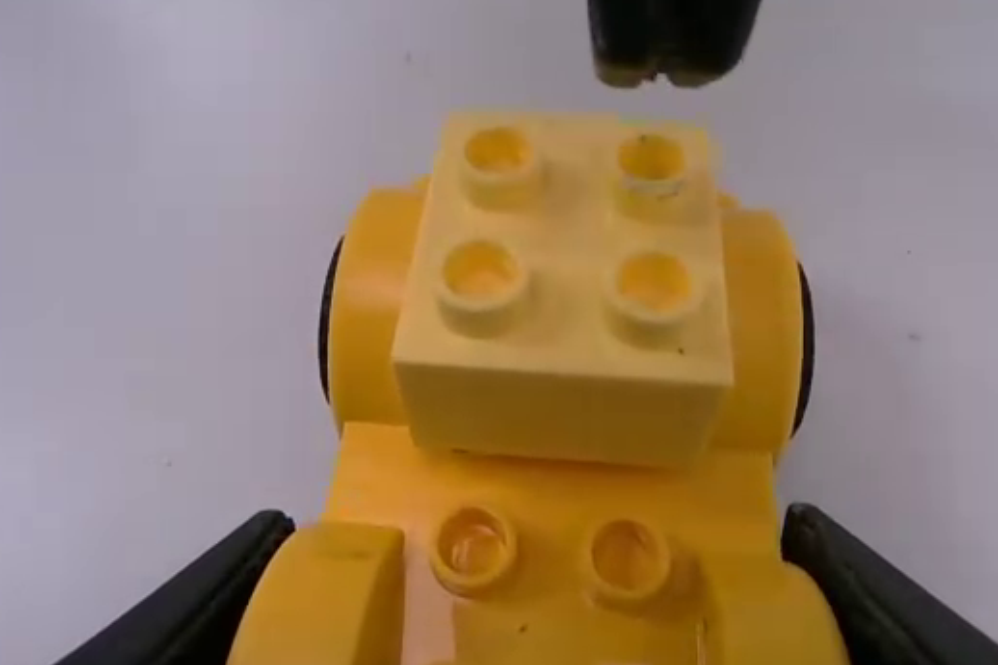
Q: For alignment with the pale yellow block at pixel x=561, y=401, how much vertical motion in the tool frame does the gripper need? Reply in plain English.
A: 2.7 cm up in the tool frame.
Q: Estimate how far the pale yellow block sits to the left or right of the gripper tips. Reply in plain English.
A: Looks like 0.3 cm to the right.
